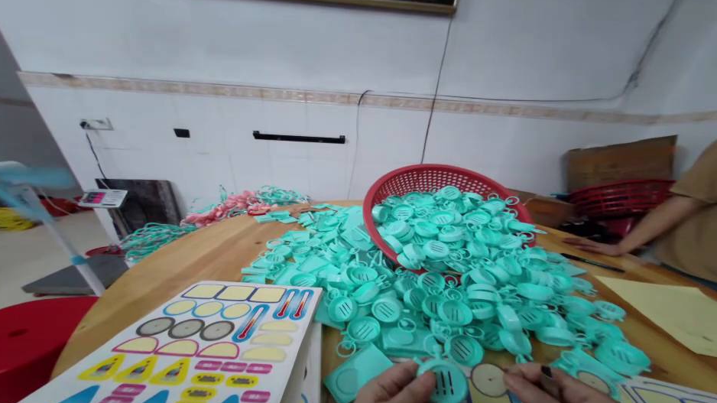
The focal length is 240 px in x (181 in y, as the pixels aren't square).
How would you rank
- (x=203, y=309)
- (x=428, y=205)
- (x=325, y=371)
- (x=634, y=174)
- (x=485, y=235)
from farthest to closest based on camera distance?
(x=634, y=174) > (x=428, y=205) > (x=485, y=235) > (x=203, y=309) > (x=325, y=371)

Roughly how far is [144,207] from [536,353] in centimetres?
223.3

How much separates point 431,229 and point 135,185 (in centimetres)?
203.4

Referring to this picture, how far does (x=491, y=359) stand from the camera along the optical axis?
297 mm

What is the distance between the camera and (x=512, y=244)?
18.42 inches

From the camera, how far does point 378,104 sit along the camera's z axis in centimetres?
150.9

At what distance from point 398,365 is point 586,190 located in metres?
1.979

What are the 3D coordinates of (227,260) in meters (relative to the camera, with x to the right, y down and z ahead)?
(-0.313, 0.187, 0.558)

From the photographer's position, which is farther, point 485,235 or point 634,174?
point 634,174

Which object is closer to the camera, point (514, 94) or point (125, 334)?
point (125, 334)

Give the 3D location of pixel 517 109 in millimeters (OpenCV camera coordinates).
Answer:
(977, -731, 1576)

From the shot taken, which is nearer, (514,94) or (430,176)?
(430,176)

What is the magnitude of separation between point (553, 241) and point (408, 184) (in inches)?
25.66

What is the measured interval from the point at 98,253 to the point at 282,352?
2.297 metres

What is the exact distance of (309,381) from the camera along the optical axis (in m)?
0.228

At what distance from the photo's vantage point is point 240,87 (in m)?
1.476

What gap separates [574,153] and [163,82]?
2.482 metres

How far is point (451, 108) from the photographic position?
1.550 metres

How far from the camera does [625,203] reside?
1.395 meters

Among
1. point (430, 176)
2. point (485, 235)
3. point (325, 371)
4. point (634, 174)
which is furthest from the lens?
point (634, 174)

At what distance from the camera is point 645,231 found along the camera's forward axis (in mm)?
687

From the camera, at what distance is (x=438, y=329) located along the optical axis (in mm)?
312

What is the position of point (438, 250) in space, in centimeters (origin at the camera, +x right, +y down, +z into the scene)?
(14.7, 12.0, 42.2)
